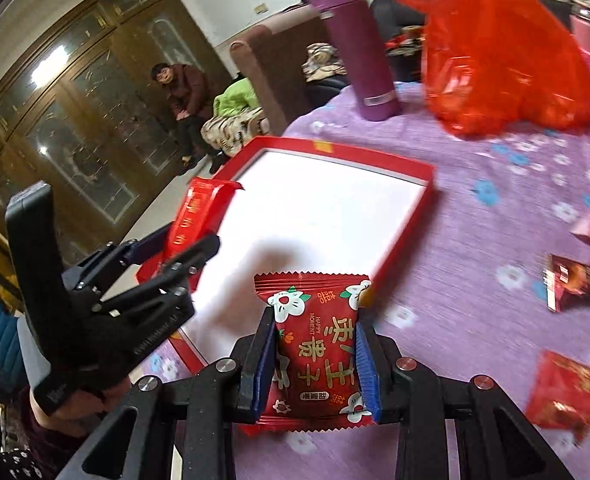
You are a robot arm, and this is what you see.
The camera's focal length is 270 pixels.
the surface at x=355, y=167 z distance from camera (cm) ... 27.7
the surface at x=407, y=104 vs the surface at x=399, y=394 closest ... surface at x=399, y=394
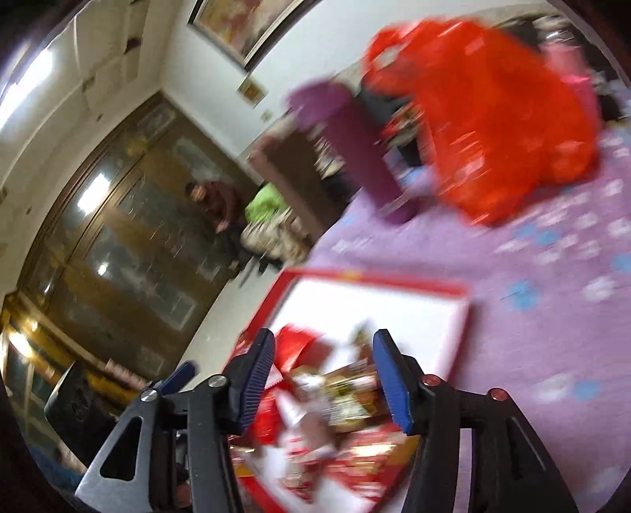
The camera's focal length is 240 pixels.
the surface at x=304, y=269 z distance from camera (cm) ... 31.8
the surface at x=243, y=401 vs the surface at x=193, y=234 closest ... surface at x=243, y=401
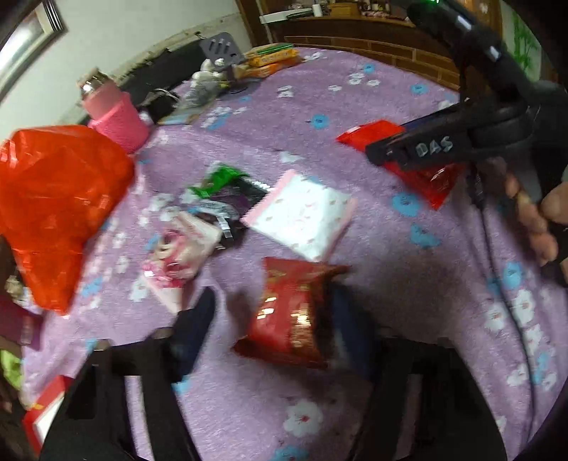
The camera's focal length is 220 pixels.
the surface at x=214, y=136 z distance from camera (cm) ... 22.2
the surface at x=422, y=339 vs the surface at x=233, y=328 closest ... surface at x=422, y=339
